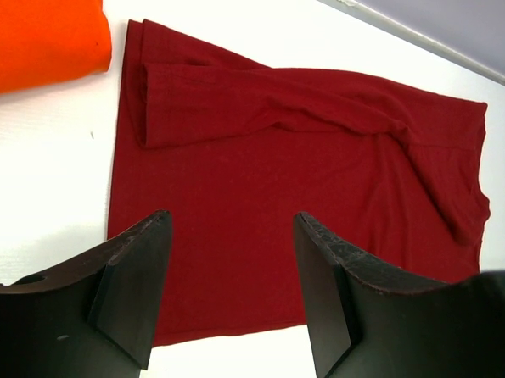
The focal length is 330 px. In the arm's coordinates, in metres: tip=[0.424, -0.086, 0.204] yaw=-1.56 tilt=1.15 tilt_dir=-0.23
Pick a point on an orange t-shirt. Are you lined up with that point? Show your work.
Orange t-shirt: pixel (41, 30)
Going straight down, the gripper lands at: (144, 232)
Gap right in the picture: about -0.096 m
Gap up in the picture: about 0.144 m
Picture right, in the arm's axes = (cos(yaw), sin(yaw)) = (cos(-1.56), sin(-1.56)) = (0.011, -1.000)
Picture up, in the arm's axes = (-sin(yaw), cos(yaw)) = (1.000, 0.011)
Move = gap right * picture right + gap up * picture up = -0.096 * (0.011, -1.000) + 0.144 * (1.000, 0.011) = (0.143, 0.098) m
Goal = tip + move = (0.424, -0.086) + (0.143, 0.098) = (0.567, 0.012) m
Length of the move = sqrt(0.143^2 + 0.098^2) = 0.173 m
Lined up (within 0.02 m)? 0.173 >= 0.02, so no
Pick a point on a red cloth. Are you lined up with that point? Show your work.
Red cloth: pixel (235, 144)
Going straight down, the gripper lands at: (144, 232)
Gap right in the picture: about 0.093 m
Gap up in the picture: about 0.099 m
Picture right, in the arm's axes = (cos(yaw), sin(yaw)) = (cos(-1.56), sin(-1.56)) = (0.011, -1.000)
Picture up, in the arm's axes = (-sin(yaw), cos(yaw)) = (1.000, 0.011)
Move = gap right * picture right + gap up * picture up = 0.093 * (0.011, -1.000) + 0.099 * (1.000, 0.011) = (0.100, -0.092) m
Goal = tip + move = (0.424, -0.086) + (0.100, -0.092) = (0.524, -0.178) m
Length of the move = sqrt(0.100^2 + (-0.092)^2) = 0.136 m
Lined up (within 0.02 m)? 0.136 >= 0.02, so no
